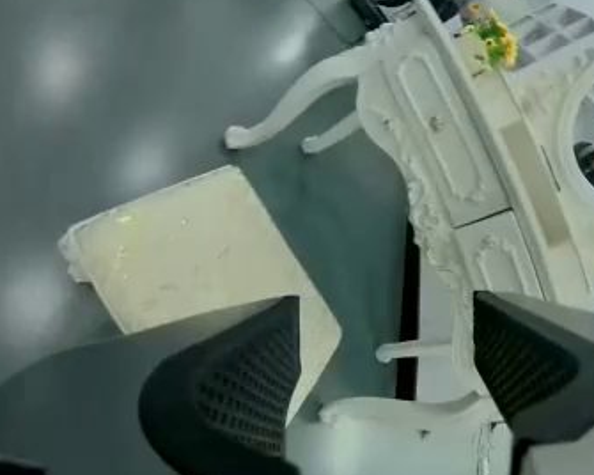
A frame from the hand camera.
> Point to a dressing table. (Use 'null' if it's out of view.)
(447,144)
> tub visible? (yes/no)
No
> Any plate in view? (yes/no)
No
